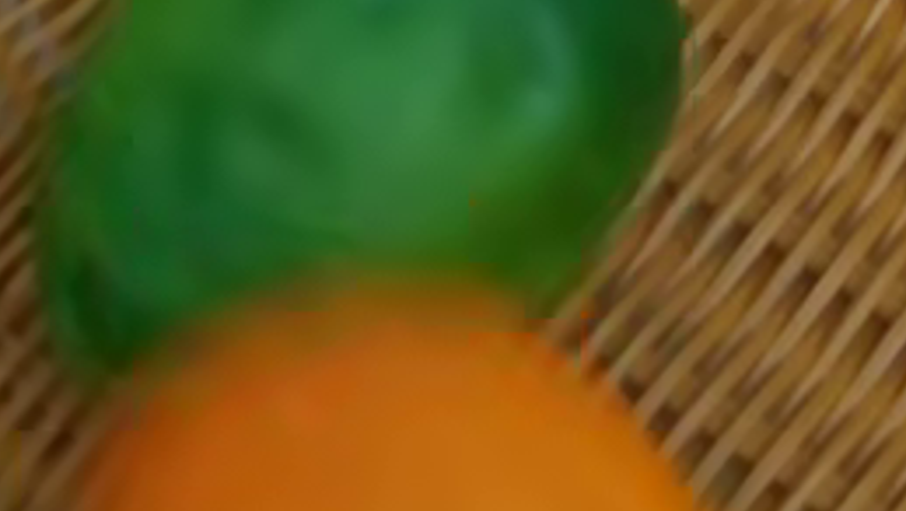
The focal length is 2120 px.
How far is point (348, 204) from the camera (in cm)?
22.1
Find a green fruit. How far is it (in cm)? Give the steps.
Pixel: (393, 54)
Opposite edges: (62, 110), (681, 20)
Apparent span = sqrt((681 - 62)^2 + (110 - 20)^2) = 626 px
Actual span ≈ 7.0 cm
Depth = focal length * actual span / apparent span = 2120 * 7.0 / 626 = 23.7 cm
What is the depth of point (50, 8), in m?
0.27
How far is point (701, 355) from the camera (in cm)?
26.4
